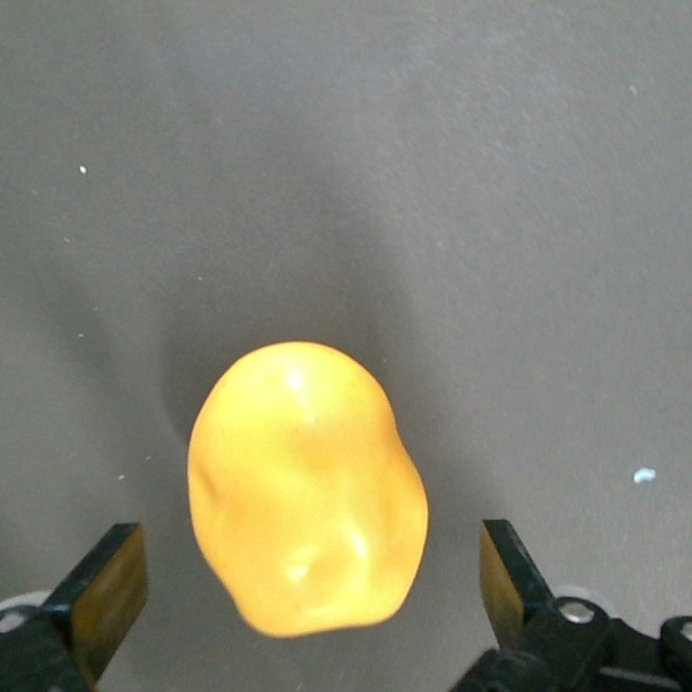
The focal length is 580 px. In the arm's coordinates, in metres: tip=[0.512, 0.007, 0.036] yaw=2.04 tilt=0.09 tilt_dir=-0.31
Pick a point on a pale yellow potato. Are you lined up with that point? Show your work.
Pale yellow potato: at (308, 490)
Going straight down, the gripper lands at: (314, 559)
Error right in the picture ≈ 0.001 m
Error up in the picture ≈ 0.025 m
Picture right, in the arm's axes = (cos(yaw), sin(yaw)) = (cos(2.04), sin(2.04)) = (-0.452, 0.892)
Picture up, in the arm's axes = (-sin(yaw), cos(yaw)) = (-0.892, -0.452)
Move = error right × picture right + error up × picture up = 0.001 × (-0.452, 0.892) + 0.025 × (-0.892, -0.452) = (-0.023, -0.010) m
Target = tip + move = (0.512, 0.007) + (-0.023, -0.010) = (0.489, -0.003) m
Length of the move = √((-0.023)² + (-0.010)²) = 0.025 m
Lined up (within 0.02 m)? 0.025 ≥ 0.02, so no
